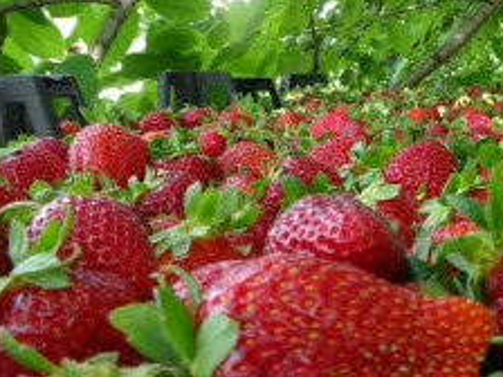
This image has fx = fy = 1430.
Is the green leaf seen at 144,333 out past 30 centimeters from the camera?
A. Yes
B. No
B. No
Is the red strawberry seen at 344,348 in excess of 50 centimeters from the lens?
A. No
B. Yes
A. No
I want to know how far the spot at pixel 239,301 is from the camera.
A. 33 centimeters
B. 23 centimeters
B. 23 centimeters
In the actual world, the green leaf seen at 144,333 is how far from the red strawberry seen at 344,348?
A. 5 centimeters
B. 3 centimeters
B. 3 centimeters
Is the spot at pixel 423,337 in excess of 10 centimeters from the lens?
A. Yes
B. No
A. Yes
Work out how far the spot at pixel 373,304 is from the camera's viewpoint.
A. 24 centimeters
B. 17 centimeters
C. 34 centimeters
A. 24 centimeters
